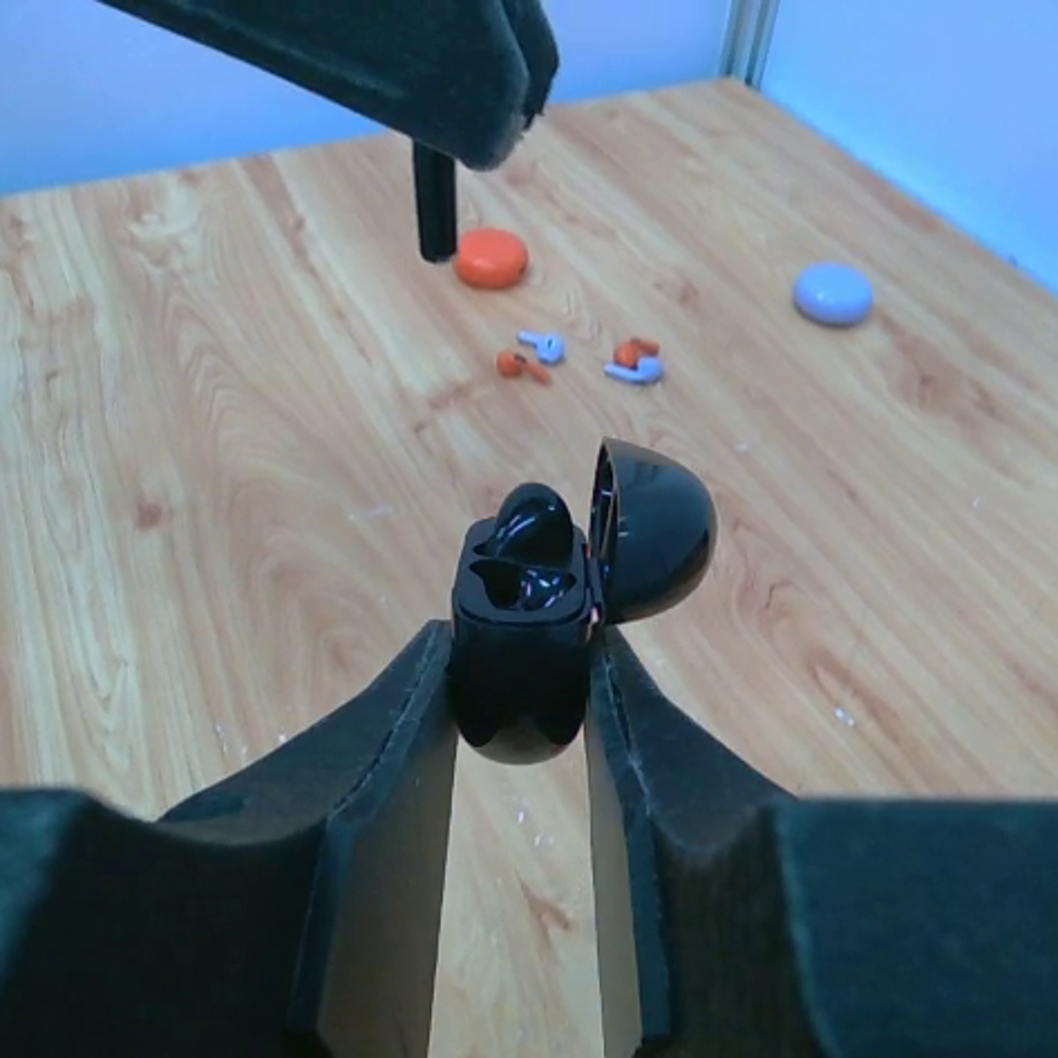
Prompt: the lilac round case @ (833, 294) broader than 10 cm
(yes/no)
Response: No

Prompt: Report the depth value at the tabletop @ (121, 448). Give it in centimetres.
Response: 44.4

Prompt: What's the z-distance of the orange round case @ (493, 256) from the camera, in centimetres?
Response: 54.9

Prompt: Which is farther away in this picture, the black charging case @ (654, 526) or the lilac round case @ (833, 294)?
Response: lilac round case

